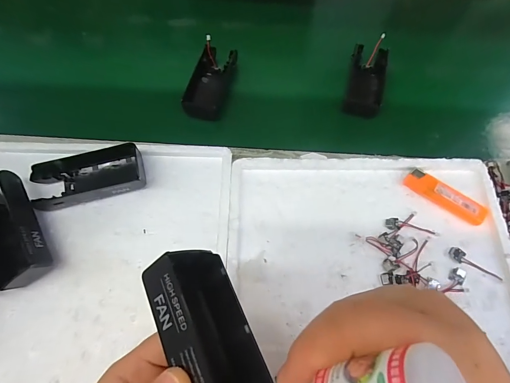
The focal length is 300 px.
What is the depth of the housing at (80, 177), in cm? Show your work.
Opposite edges: (31, 200), (145, 173)
Actual size ≈ 12.2 cm
Apparent size = sqrt((145 - 31)^2 + (200 - 173)^2) = 117 px
Depth = focal length * actual size / apparent size = 300 * 12.2 / 117 = 31.3 cm
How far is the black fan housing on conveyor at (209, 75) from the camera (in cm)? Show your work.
Opposite edges: (232, 49), (205, 120)
Actual size ≈ 9.8 cm
Apparent size = sqrt((232 - 205)^2 + (120 - 49)^2) = 76 px
Depth = focal length * actual size / apparent size = 300 * 9.8 / 76 = 38.7 cm
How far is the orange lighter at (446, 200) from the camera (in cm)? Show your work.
Opposite edges: (406, 175), (484, 220)
Actual size ≈ 9.2 cm
Apparent size = sqrt((484 - 406)^2 + (220 - 175)^2) = 90 px
Depth = focal length * actual size / apparent size = 300 * 9.2 / 90 = 30.7 cm
